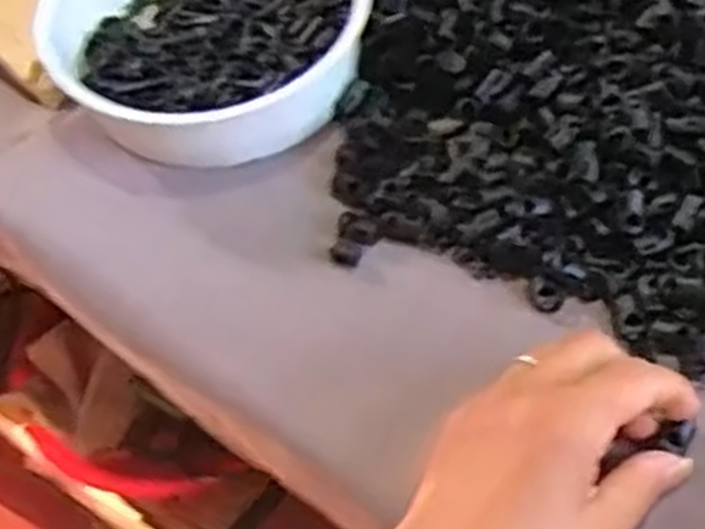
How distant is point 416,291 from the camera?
0.454 m

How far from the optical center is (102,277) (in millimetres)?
494

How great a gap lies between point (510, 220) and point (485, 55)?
0.097 meters

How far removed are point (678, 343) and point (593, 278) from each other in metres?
0.051

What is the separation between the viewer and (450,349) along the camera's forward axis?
1.437 ft

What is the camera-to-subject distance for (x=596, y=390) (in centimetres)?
35.1

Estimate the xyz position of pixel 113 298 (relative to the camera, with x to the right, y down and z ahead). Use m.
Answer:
(-0.109, 0.017, 0.487)

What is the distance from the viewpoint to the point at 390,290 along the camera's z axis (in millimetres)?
458

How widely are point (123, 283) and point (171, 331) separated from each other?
0.037 m

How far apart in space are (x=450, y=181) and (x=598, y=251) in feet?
0.263

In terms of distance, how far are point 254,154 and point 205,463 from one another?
0.952 feet

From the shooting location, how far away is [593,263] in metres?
0.442

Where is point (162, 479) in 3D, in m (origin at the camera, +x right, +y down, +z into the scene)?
(-0.127, 0.150, 0.701)

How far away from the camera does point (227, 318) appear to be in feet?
1.548

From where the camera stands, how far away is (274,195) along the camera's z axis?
0.497 meters

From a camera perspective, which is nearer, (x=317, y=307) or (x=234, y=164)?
(x=317, y=307)

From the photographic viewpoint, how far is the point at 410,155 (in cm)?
48.8

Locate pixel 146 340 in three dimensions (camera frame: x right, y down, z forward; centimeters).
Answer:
(-9.2, 3.6, 47.3)

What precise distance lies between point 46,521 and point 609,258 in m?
0.714
